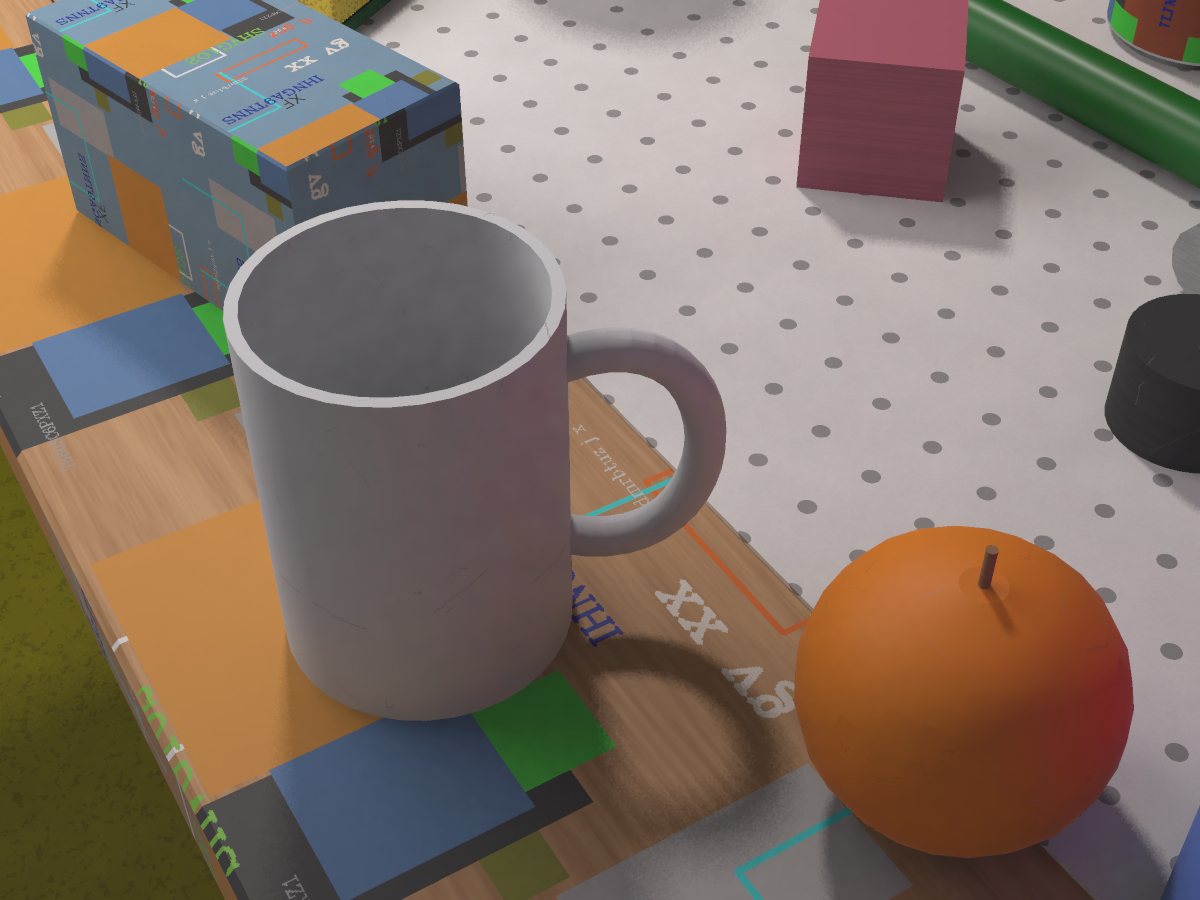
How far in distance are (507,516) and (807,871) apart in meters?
0.102

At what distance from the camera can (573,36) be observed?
2.058 feet

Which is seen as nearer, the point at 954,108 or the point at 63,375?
the point at 63,375

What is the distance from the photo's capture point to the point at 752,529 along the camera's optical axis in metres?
0.428

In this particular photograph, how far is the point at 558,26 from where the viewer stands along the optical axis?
63.3 centimetres

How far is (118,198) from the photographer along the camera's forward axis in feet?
1.681

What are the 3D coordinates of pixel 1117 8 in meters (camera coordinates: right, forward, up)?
(0.198, 0.616, 0.169)

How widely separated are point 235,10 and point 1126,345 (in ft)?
0.923

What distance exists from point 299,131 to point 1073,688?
0.254 m

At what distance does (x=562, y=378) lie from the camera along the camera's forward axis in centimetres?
34.9

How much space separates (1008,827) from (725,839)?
66 millimetres

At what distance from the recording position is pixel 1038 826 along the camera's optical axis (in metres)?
0.323

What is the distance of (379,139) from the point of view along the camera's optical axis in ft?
1.471

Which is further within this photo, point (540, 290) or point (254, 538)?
point (254, 538)

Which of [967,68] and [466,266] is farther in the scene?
[967,68]

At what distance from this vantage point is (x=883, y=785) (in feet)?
1.059

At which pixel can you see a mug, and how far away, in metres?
[441,482], 0.333 metres

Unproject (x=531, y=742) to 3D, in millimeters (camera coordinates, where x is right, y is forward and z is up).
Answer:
(-16, 379, -69)
